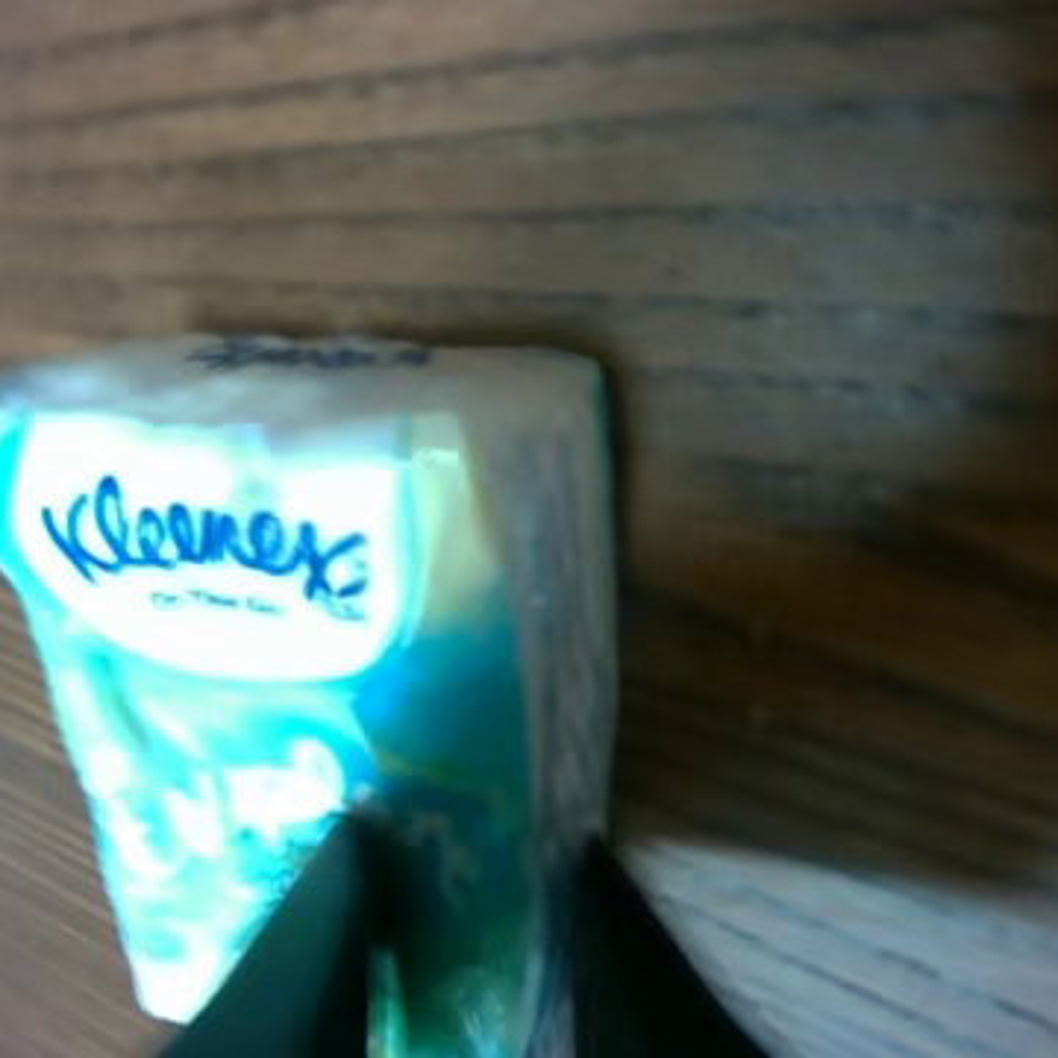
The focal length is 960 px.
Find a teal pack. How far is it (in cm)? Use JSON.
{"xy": [292, 518], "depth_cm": 7.1}
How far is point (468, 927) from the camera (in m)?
0.08
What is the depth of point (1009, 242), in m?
0.07
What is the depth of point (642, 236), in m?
0.08
